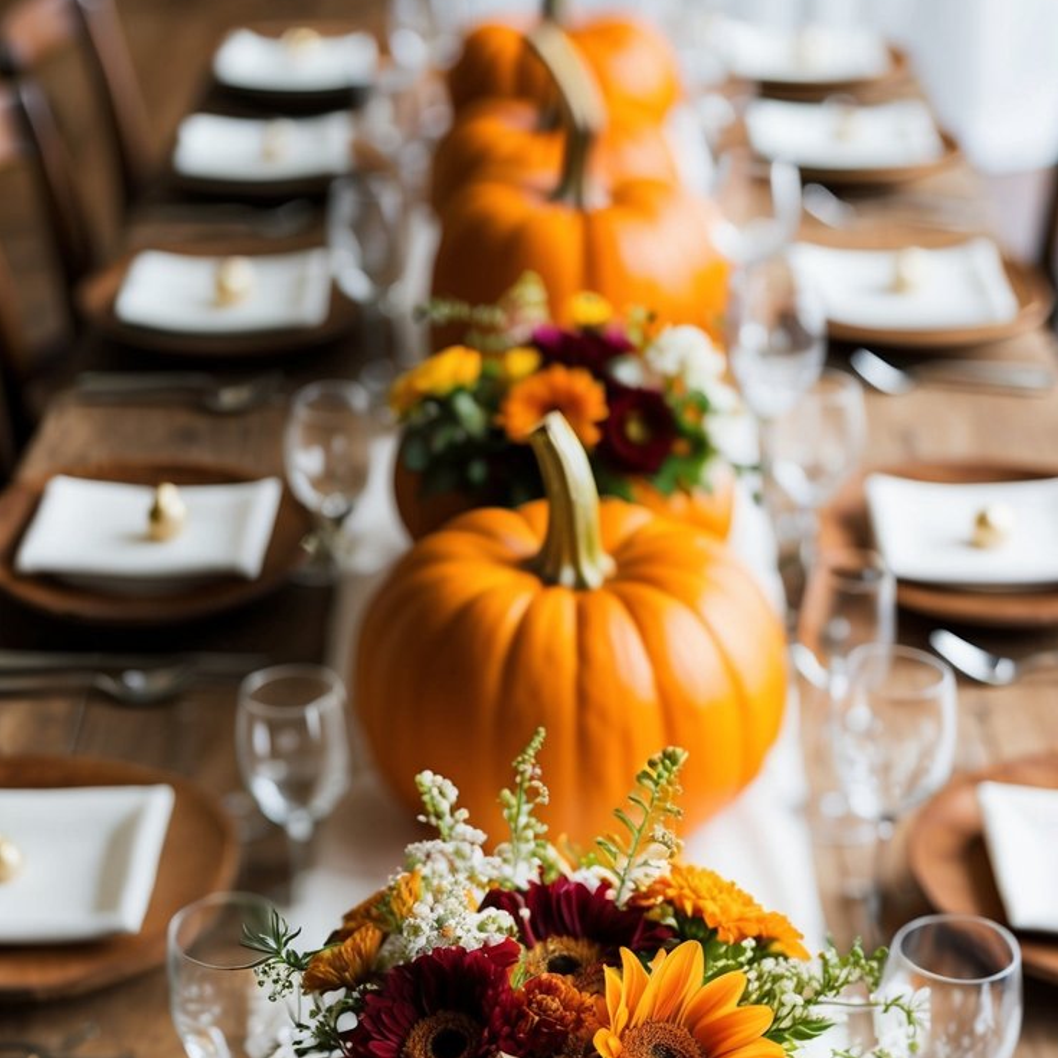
- the wooden charger plate @ <1009, 600> distance to camera (centimeters): 216
- the stemmed glass @ <949, 1057> distance to camera (centimeters): 158
- the flower arrangement in pumpkin @ <564, 998> distance to camera (centimeters): 133
- the spot at pixel <58, 949> distance to camera (centimeters): 177
- the spot at pixel <439, 560> distance to camera (centimeters): 187
